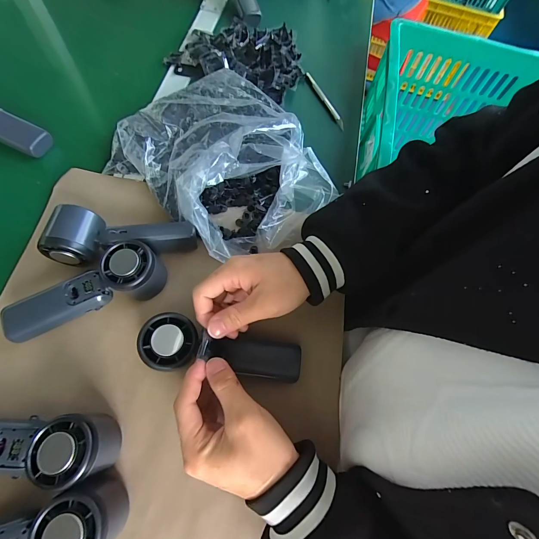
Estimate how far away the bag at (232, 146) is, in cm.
41.4
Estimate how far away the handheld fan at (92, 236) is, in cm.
35.3
